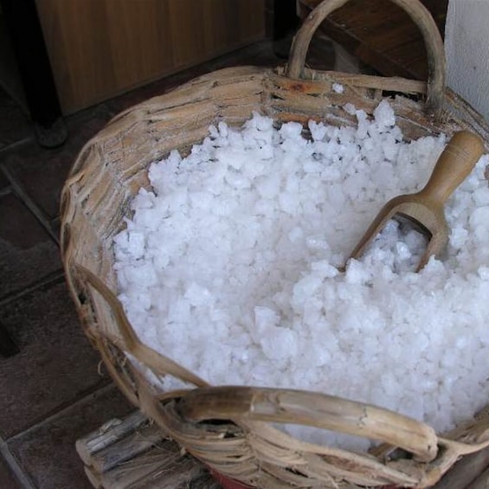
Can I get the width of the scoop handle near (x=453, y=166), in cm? 3.3 cm or so.
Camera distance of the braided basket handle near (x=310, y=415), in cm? 92.1 cm, roughly.
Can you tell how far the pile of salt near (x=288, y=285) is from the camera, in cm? Maybe 117.9 cm.
